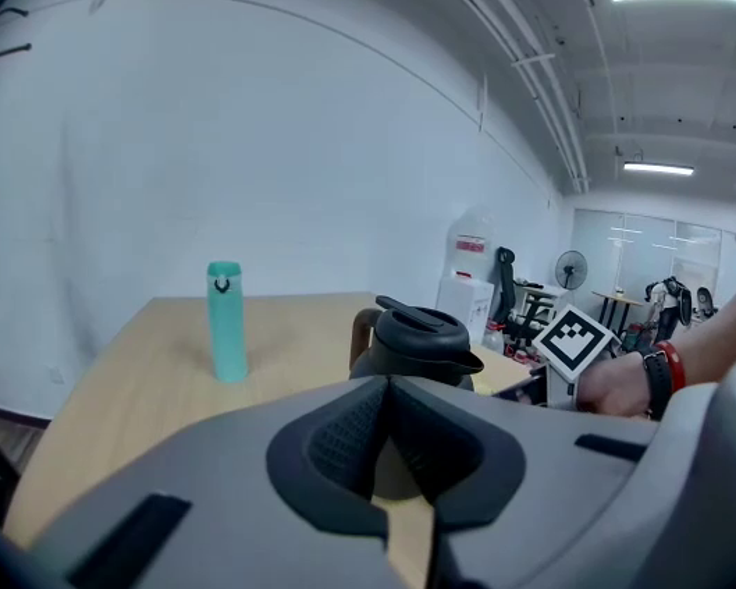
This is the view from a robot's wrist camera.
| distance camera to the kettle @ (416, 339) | 17.4 centimetres |
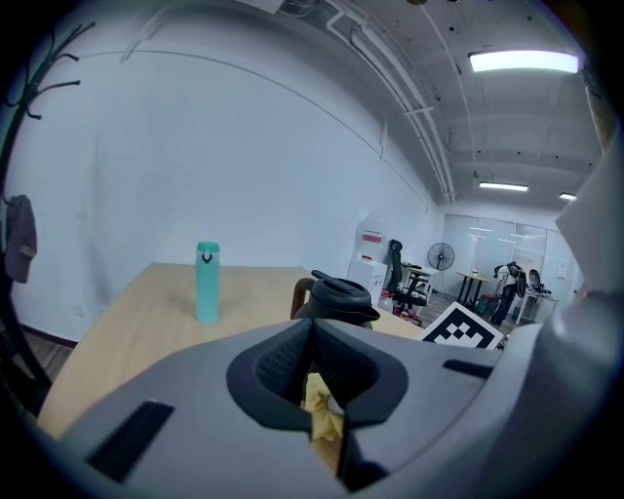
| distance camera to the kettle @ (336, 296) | 19.5 centimetres |
